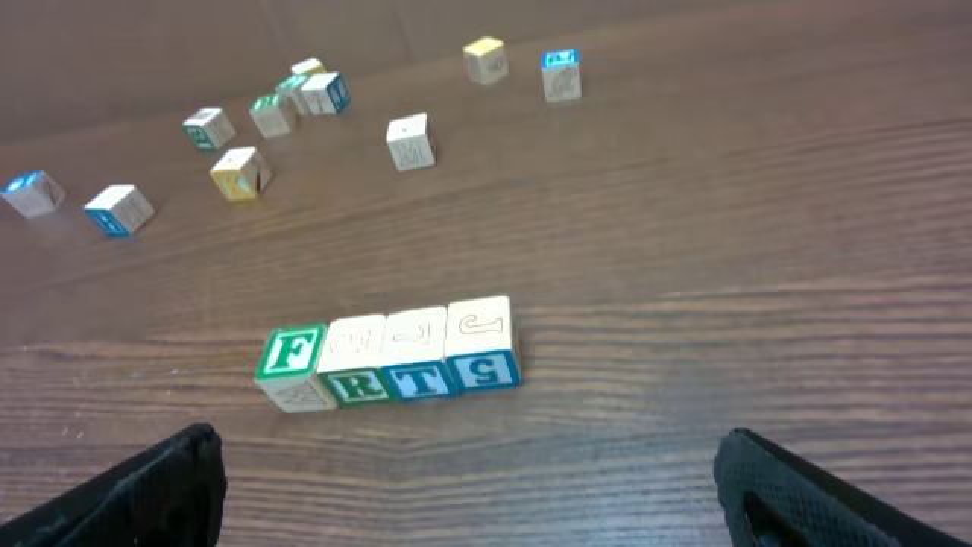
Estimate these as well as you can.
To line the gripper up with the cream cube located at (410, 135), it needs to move 5.4 centimetres to the left.
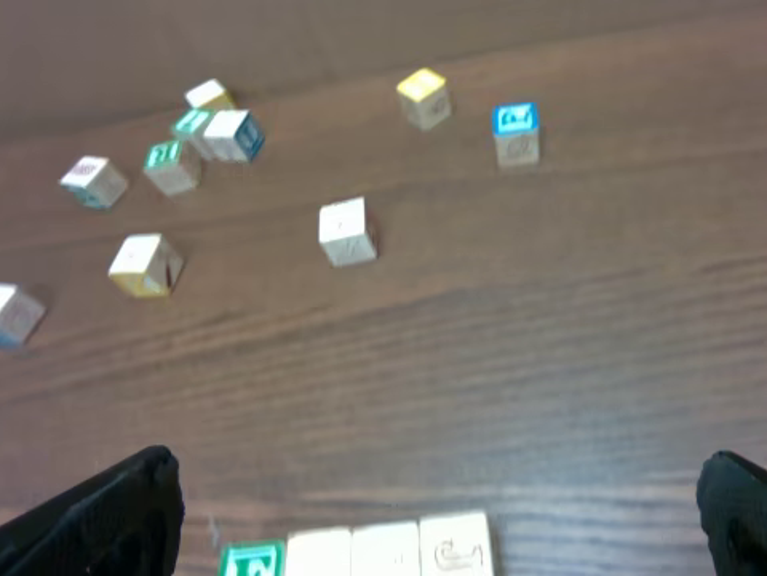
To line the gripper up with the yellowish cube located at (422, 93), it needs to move 2.5 centimetres to the left.
